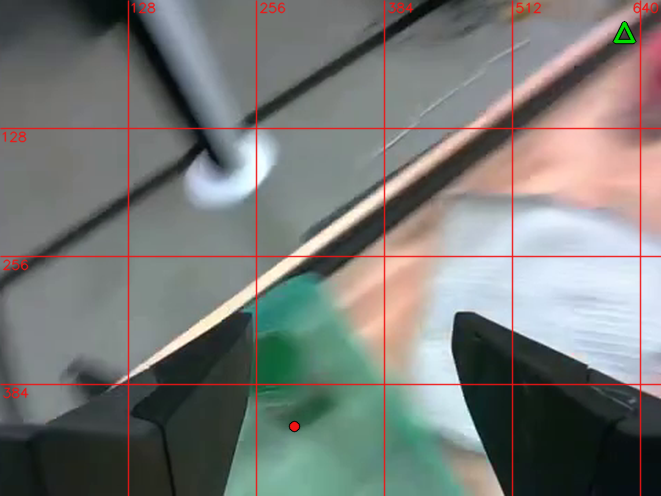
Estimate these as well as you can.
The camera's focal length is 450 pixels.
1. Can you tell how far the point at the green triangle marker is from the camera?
Depth: 46.6 centimeters.
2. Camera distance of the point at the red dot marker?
33.9 centimeters, roughly.
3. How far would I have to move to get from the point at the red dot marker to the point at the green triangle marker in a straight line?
Best guess: 50.2 centimeters.
